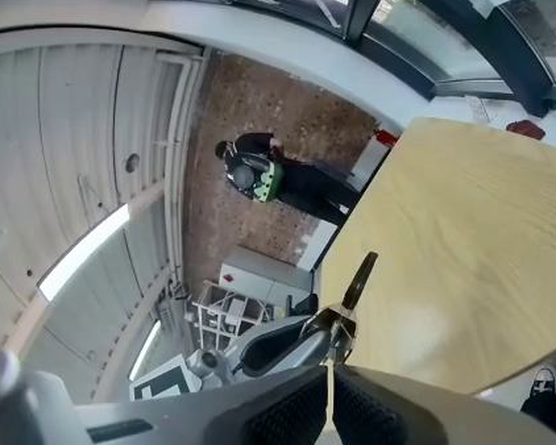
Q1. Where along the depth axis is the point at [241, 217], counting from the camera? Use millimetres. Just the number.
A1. 3287

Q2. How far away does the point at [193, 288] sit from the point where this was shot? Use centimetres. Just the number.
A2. 444.4

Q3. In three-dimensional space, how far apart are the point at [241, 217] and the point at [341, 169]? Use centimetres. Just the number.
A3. 169.8

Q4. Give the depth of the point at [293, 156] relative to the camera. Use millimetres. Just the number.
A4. 2653

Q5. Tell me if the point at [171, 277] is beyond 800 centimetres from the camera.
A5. no

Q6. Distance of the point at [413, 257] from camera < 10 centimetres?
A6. no

